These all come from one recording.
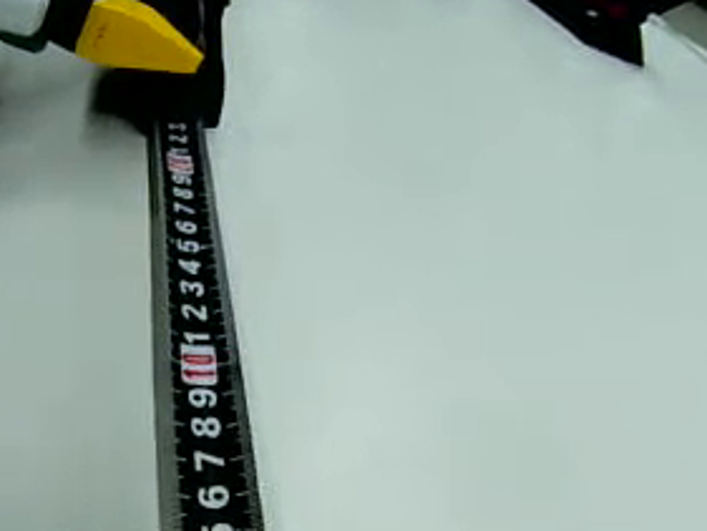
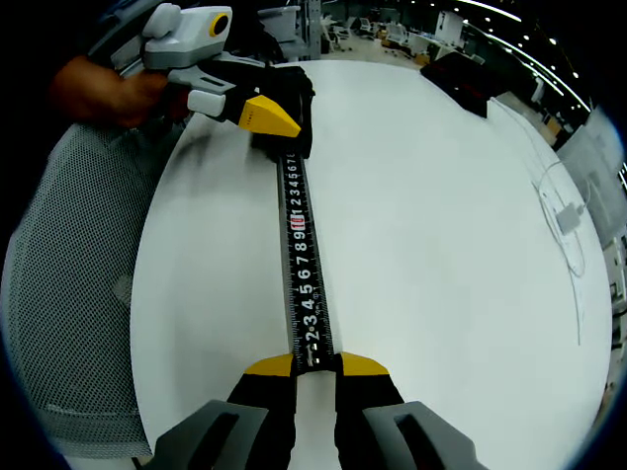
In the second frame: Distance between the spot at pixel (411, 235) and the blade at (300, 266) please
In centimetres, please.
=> 9.7 centimetres
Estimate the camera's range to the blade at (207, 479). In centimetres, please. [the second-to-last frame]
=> The blade at (207, 479) sits about 11.3 centimetres away.
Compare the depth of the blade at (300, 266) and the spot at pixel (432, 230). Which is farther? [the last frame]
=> The spot at pixel (432, 230) is the farther one.
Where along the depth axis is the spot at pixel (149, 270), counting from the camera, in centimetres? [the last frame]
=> About 14.9 centimetres from the camera.
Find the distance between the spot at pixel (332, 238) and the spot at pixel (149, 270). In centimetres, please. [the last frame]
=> Around 16.9 centimetres.
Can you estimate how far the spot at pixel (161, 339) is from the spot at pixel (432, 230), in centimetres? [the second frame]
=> They're about 24.7 centimetres apart.
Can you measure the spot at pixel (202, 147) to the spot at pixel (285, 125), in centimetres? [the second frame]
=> Estimated: 14.0 centimetres.
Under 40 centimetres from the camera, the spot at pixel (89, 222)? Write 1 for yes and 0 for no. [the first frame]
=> 1
